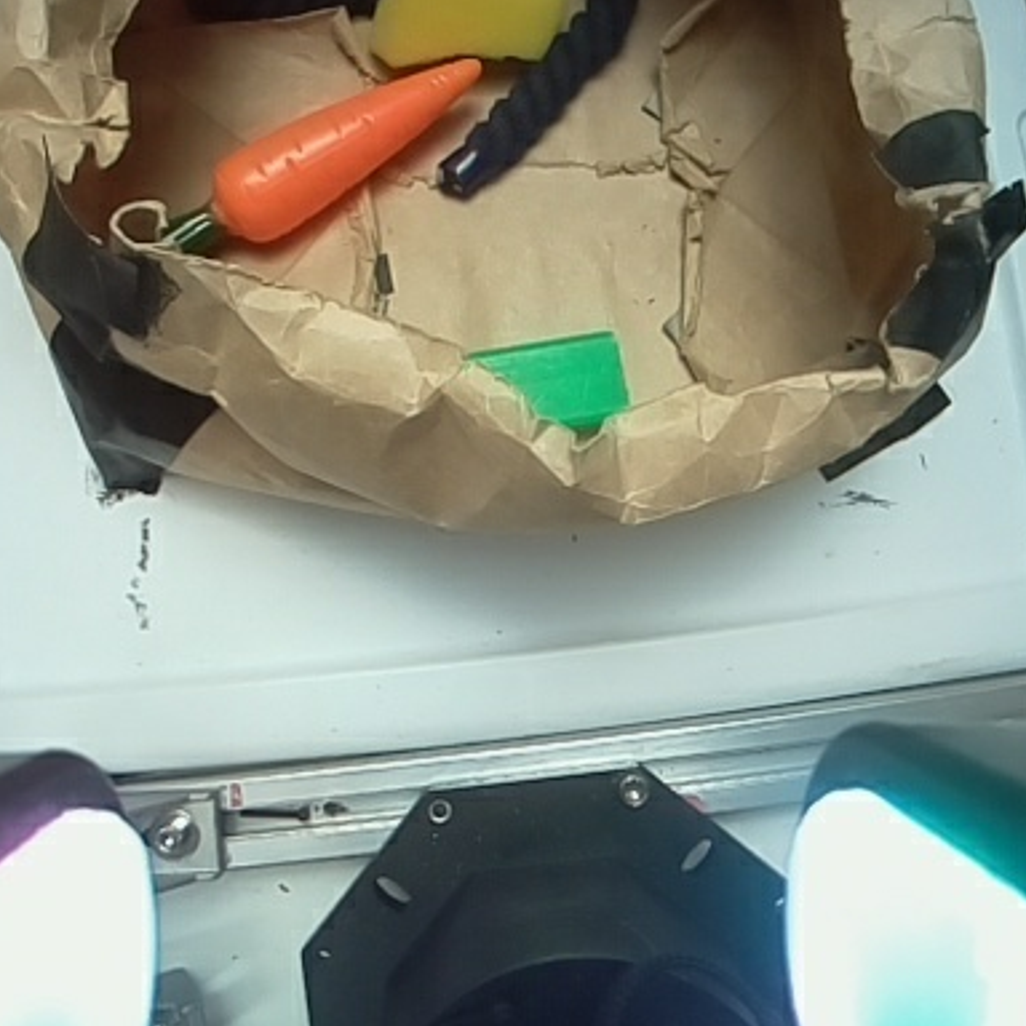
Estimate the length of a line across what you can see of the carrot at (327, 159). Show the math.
Physical span ~ 2.6 cm
Edge pixels: (307, 118), (345, 194)
Span in pixels = sqrt((345 - 307)**2 + (194 - 118)**2) = 85 px
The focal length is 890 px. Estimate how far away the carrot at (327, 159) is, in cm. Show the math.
Distance from the camera = focal length * physical span / span in pixels = 890 * 2.6 / 85 = 27.2 cm
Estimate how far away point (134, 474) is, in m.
0.296
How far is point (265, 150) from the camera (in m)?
0.275
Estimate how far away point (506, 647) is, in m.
0.289
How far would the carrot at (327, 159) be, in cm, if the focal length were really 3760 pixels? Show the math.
Distance from the camera = focal length * physical span / span in pixels = 3760 * 2.6 / 85 = 115.0 cm
